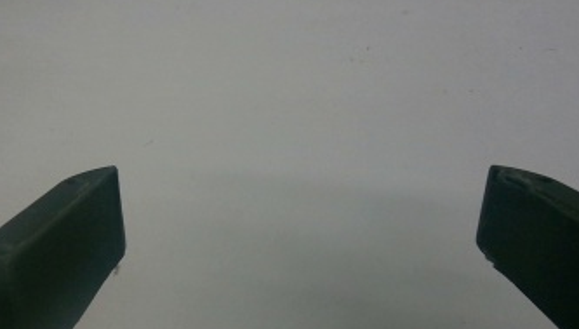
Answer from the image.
Depth-wise, how much farther is the surface at (221, 150) than the surface at (282, 288) (mm)? A rough figure will do. -> Around 41 mm.
Which is the more distant of the surface at (136, 32) and the surface at (174, 218)? -> The surface at (136, 32).
What is the distance between the camera and the surface at (508, 40) (mm)? A rough figure will do. -> Around 206 mm.
How far does the surface at (131, 53) lie from the point of view of this shot (mm)? A rough figure will do. -> Around 243 mm.
distance the surface at (136, 32) and the surface at (131, 53)
I need it in mm. A rough figure will do. -> Around 23 mm.
Using depth, how far is the surface at (221, 150) from the surface at (282, 288) (mm)? A rough figure will do. -> Around 75 mm.
Estimate the distance between the camera and the surface at (515, 124). I need it in mm. A rough figure will do. -> Around 176 mm.
